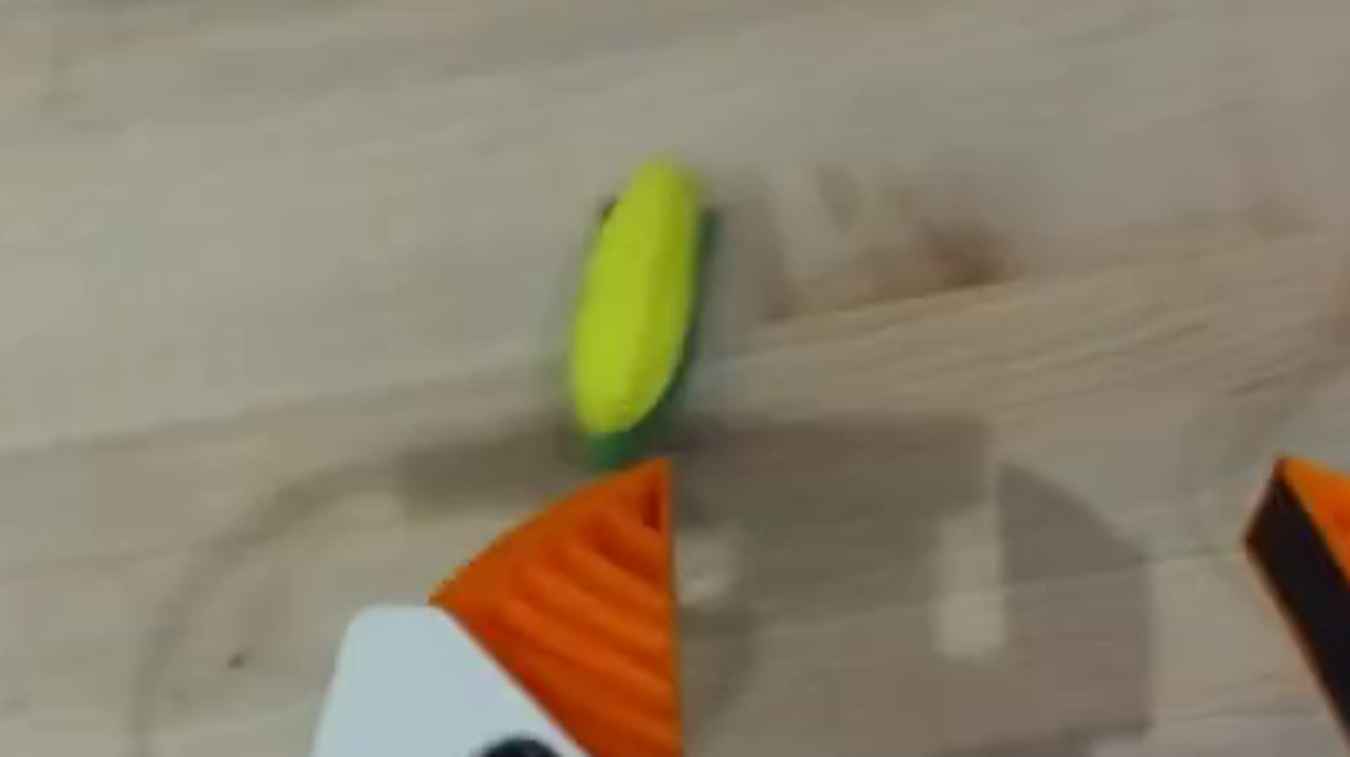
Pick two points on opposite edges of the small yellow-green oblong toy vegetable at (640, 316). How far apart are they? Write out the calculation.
True size ≈ 3.7 cm
Endpoints: (573, 303), (697, 328)
Apparent size = √((697 - 573)² + (328 - 303)²) = 126 px
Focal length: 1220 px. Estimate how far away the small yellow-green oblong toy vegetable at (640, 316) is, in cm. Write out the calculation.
Depth = focal length × true size / apparent size = 1220 × 3.7 / 126 = 35.8 cm
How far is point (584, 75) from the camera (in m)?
0.39
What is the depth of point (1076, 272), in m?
0.39
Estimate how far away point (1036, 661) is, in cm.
36.7
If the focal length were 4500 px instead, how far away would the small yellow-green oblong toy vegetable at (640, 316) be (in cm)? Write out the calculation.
Depth = focal length × true size / apparent size = 4500 × 3.7 / 126 = 132.1 cm
